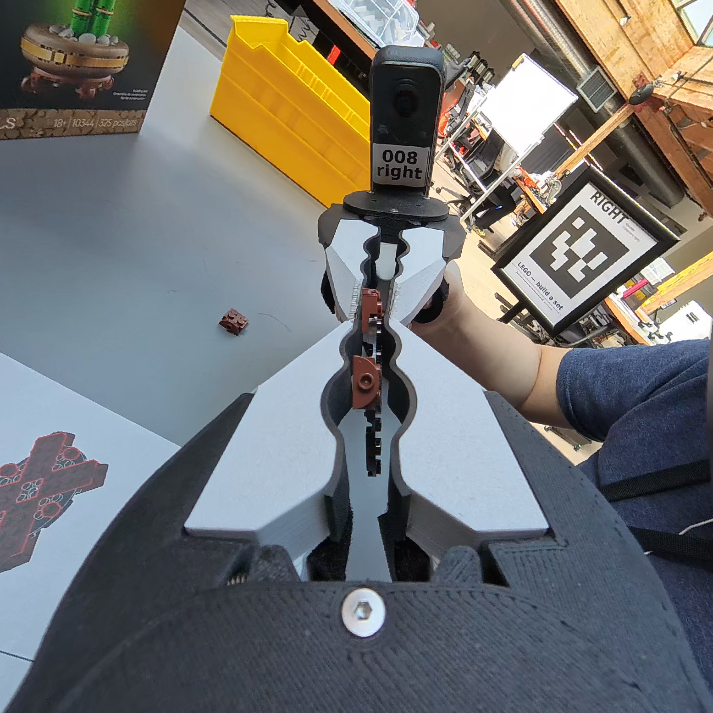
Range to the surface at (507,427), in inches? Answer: 3.3 in
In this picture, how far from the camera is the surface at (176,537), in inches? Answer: 2.6 in
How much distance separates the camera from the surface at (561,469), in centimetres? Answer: 7.2 cm
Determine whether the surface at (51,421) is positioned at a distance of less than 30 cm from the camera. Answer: yes
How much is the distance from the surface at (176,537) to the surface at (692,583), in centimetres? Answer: 34.0 cm
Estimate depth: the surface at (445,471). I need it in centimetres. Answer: 7.4 cm
